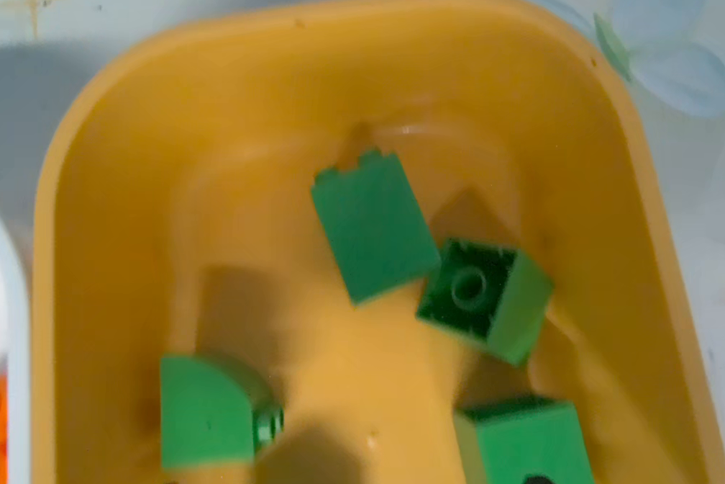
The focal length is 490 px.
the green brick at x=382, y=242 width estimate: 1.2 inches.
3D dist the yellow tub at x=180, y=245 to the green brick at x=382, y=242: 3.1 inches.
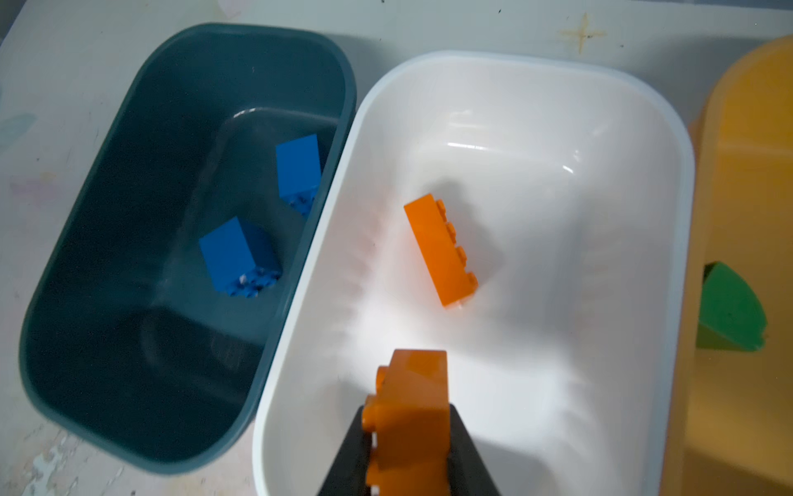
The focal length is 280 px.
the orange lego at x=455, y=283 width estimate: 0.8 inches.
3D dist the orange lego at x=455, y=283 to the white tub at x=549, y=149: 4.4 inches.
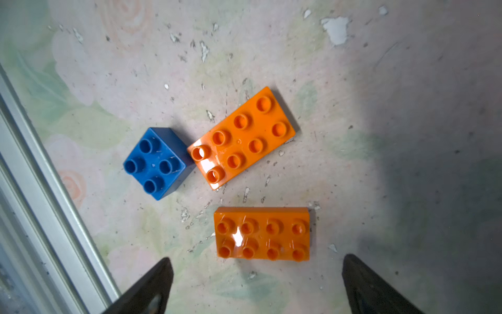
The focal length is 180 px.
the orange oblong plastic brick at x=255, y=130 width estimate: 1.2 inches.
